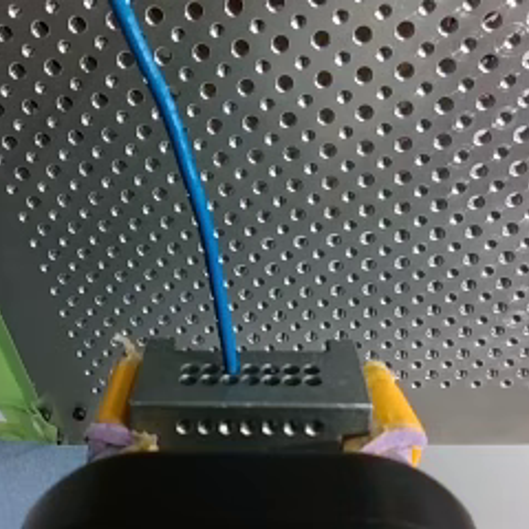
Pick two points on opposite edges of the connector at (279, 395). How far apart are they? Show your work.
True size ≈ 4.1 cm
Endpoints: (131, 395), (369, 395)
Apparent size = 369 - 131 = 238 px
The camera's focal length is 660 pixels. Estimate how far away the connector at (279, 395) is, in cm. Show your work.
Distance = focal length × true size / apparent size = 660 × 4.1 / 238 = 11.4 cm
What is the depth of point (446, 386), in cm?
47.3
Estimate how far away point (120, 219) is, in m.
0.408
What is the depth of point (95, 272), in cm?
43.8
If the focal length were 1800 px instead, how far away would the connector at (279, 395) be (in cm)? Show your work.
Distance = focal length × true size / apparent size = 1800 × 4.1 / 238 = 31.0 cm
